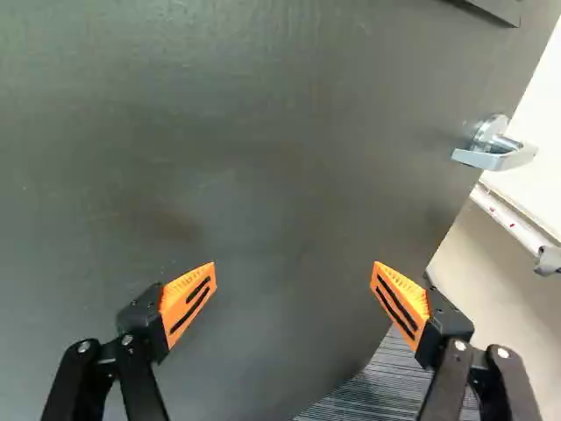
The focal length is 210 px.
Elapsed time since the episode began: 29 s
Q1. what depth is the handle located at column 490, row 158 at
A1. Roughly 0.28 m.

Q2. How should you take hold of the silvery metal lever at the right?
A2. Close your fingers gently around the lever and turn it slowly, without forcing it.

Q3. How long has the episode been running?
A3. 29 seconds

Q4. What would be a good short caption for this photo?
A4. Robot gripper facing a dark grey door

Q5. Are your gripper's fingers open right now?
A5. Yes, the two fingers are spread apart with a gap between them.

